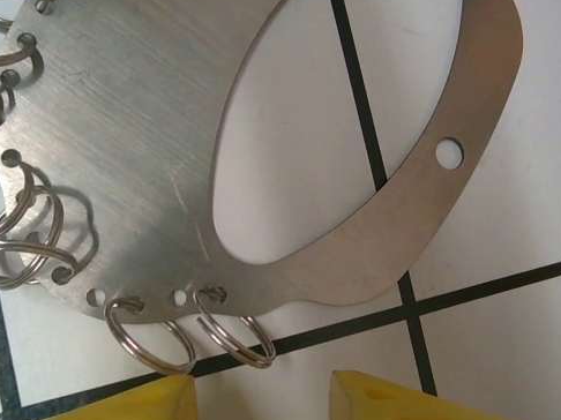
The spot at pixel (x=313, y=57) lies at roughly 0.125 m from the camera.
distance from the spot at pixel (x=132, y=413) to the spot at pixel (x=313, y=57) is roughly 0.097 m
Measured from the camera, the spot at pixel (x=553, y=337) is 0.133 m away.
